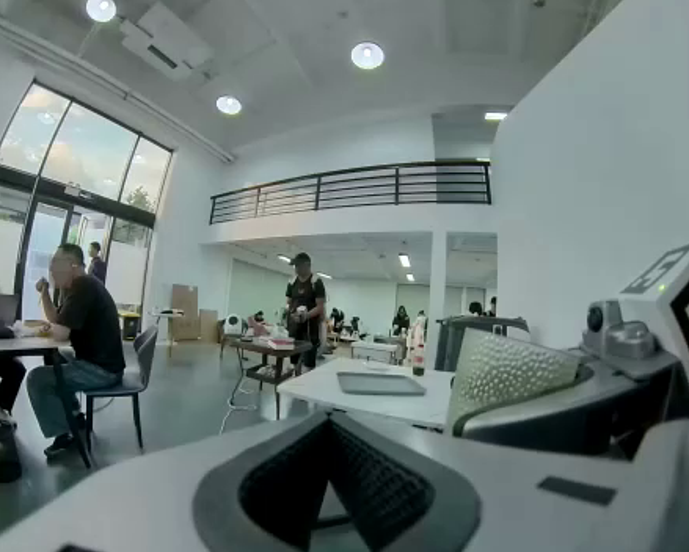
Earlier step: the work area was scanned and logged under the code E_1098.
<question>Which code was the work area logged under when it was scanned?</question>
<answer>The work area was logged under the code E_1098.</answer>
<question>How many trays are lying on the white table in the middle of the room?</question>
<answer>There is one tray on that white table.</answer>
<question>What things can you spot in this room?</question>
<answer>I can see tables, a chair, a tray, a bottle, several people, large windows, ceiling lights and a balcony with a railing.</answer>
<question>What's the 3D distance the spot at (201, 212) to the white table located at (363, 406)? Reply in plain English.</question>
<answer>Straight-line distance, the spot at (201, 212) to the white table located at (363, 406): 20.3 feet.</answer>
<question>distance camera the white table located at (363, 406)
Use a full sentence.</question>
<answer>The camera depth at the white table located at (363, 406) is 2.2 feet.</answer>
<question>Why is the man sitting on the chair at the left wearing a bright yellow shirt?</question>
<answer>His shirt is actually black.</answer>
